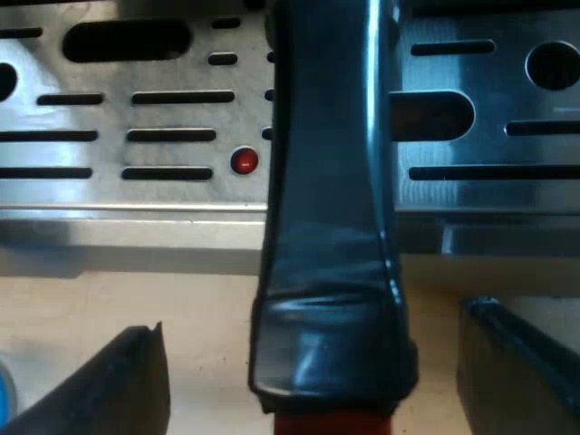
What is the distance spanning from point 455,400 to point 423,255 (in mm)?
74

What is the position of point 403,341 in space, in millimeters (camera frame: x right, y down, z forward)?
(16, 18, 86)

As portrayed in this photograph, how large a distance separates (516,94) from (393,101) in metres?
0.04

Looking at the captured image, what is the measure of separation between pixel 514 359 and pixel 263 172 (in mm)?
134

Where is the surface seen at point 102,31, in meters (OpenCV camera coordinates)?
(-0.082, -0.083, 0.235)

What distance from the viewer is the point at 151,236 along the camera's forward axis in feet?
0.70

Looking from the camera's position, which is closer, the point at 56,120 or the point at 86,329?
the point at 56,120

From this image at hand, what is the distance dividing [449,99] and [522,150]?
3.2 cm

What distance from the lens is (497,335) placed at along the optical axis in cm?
9.5

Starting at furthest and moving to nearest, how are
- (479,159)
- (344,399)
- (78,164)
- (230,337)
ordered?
(230,337), (78,164), (479,159), (344,399)

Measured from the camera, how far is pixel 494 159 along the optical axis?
0.19 meters

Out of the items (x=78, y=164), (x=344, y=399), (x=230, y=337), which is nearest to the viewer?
(x=344, y=399)

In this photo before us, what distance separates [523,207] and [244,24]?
5.02 inches

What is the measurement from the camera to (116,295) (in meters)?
0.27

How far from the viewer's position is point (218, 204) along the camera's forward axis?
207 mm

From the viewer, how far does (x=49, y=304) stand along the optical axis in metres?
0.27

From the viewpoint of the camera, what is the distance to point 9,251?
0.749 ft

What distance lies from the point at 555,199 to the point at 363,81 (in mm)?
118

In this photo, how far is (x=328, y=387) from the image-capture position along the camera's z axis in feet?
0.28

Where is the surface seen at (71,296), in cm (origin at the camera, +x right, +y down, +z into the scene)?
(-11.0, 3.4, 26.9)

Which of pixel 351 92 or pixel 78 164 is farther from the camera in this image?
pixel 78 164

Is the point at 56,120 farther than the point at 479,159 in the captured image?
Yes

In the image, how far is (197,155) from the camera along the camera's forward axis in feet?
0.70
